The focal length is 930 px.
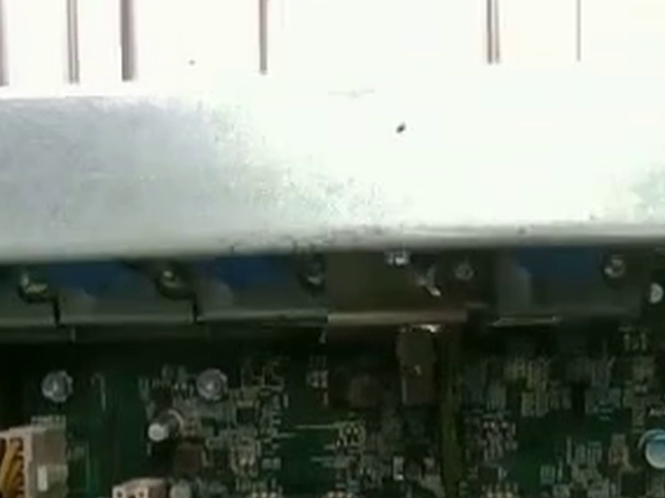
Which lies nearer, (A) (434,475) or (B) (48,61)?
(A) (434,475)

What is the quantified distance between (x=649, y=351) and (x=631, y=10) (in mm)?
94

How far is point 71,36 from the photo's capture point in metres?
0.278

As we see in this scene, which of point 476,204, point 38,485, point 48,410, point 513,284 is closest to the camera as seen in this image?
point 476,204

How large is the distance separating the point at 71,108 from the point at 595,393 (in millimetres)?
170

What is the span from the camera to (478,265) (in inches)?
4.90

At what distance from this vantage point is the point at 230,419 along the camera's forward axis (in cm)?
24.0

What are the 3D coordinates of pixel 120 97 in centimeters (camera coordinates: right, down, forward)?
(-2.0, -1.4, 9.1)

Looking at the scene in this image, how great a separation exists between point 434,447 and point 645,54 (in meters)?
0.120

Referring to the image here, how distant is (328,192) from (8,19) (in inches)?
8.77

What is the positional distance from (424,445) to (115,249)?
15.6 centimetres

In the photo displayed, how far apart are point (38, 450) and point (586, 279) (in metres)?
0.156

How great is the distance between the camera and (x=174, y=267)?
130 mm

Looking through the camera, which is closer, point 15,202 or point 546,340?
point 15,202

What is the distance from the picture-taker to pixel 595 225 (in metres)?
0.084

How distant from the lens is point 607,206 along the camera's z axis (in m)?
0.084

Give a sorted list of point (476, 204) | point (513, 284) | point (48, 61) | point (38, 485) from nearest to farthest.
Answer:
point (476, 204), point (513, 284), point (38, 485), point (48, 61)

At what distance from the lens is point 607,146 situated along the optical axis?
0.276 ft

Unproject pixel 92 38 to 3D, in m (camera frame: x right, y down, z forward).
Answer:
(-0.067, -0.059, 0.277)

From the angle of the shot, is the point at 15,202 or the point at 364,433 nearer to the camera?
the point at 15,202

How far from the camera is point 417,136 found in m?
0.087

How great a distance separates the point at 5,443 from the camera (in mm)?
224

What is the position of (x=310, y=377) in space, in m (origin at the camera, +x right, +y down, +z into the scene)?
(-0.006, 0.033, 0.237)
